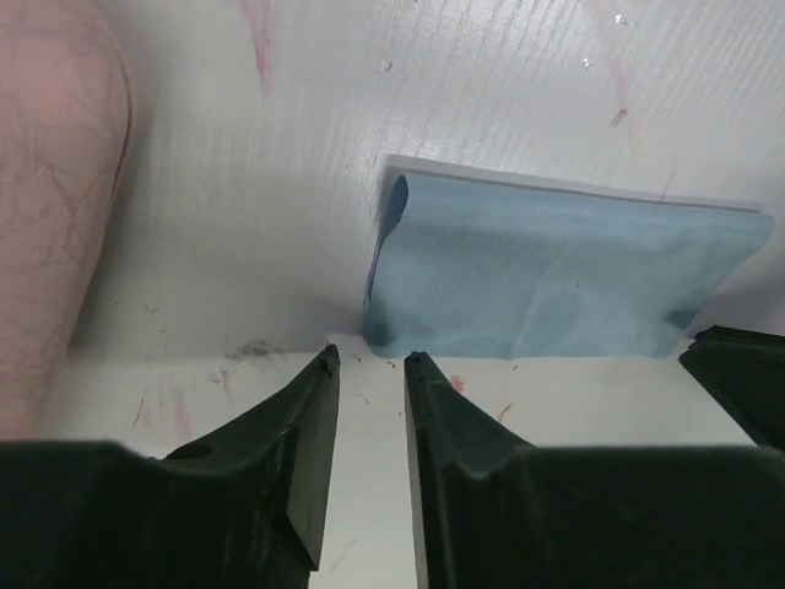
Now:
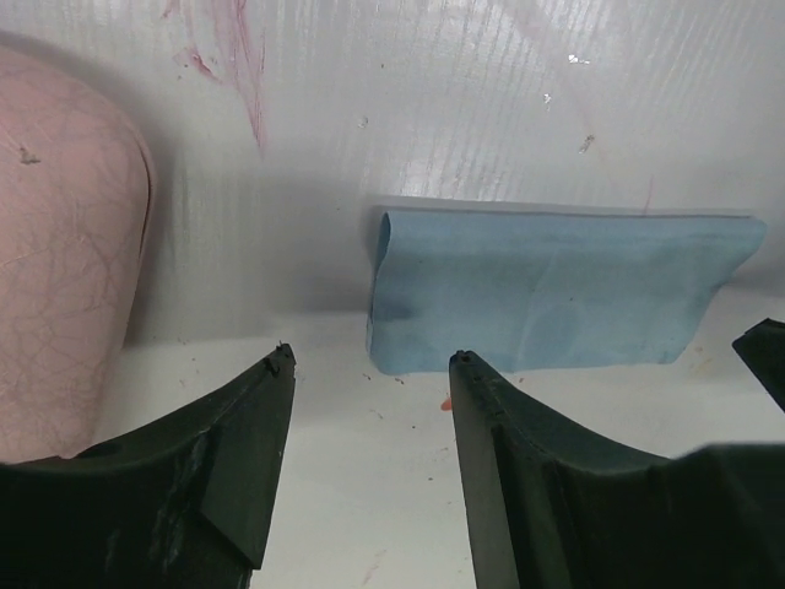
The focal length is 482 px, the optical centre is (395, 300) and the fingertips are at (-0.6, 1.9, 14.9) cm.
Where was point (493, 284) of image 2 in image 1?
[505, 263]
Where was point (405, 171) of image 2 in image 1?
[425, 129]
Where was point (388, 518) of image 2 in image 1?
[361, 507]
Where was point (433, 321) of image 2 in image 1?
[436, 300]
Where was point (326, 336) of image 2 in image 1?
[317, 313]
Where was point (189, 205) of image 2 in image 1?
[171, 146]
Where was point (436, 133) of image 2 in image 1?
[464, 88]
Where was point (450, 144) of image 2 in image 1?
[478, 102]
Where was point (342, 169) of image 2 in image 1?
[356, 121]
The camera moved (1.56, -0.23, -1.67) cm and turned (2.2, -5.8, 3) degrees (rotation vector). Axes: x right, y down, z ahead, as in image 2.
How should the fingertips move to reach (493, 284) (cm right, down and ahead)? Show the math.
In image 1: (505, 263)
Lens distortion: small
With the camera's turn undone = (505, 263) rotated by (-2.2, 5.8, -3) degrees = (556, 274)
Shift in x = 556 - 493 = 63 px
Pixels from centre = 556 - 395 = 161 px
Depth = (focal length * move right - pixels from centre * move ahead) / shift = (482 * 1.56 - 161 * (-1.67)) / 63 = (751.92 - (-268.87)) / 63 = 1020.79 / 63 = 16.2 cm
Right of the camera = (x - centre x) * depth / focal length = (493 - 395) * 16.2 / 482 = 3.3 cm
Down from the camera = (y - centre y) * depth / focal length = (284 - 300) * 16.2 / 482 = -0.5 cm
From the fingertips = (right, down, depth) - fingertips = (3.3, -0.5, 16.2) - (-0.6, 1.9, 14.9) = (3.9, -2.4, 1.3) cm
Between the fingers? no
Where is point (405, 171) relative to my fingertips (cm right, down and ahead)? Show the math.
In image 1: (425, 129)
Lens distortion: small
With the camera's turn undone = (425, 129) rotated by (-2.2, 5.8, -3) degrees = (465, 145)
Shift in x = 465 - 405 = 60 px
Pixels from centre = 465 - 395 = 70 px
Depth = (focal length * move right - pixels from centre * move ahead) / shift = (482 * 1.56 - 70 * (-1.67)) / 60 = (751.92 - (-116.9)) / 60 = 868.82 / 60 = 14.5 cm
Right of the camera = (x - centre x) * depth / focal length = (405 - 395) * 14.5 / 482 = 0.3 cm
Down from the camera = (y - centre y) * depth / focal length = (171 - 300) * 14.5 / 482 = -3.9 cm
From the fingertips = (right, down, depth) - fingertips = (0.3, -3.9, 14.5) - (-0.6, 1.9, 14.9) = (0.9, -5.8, -0.4) cm
Between the fingers? no
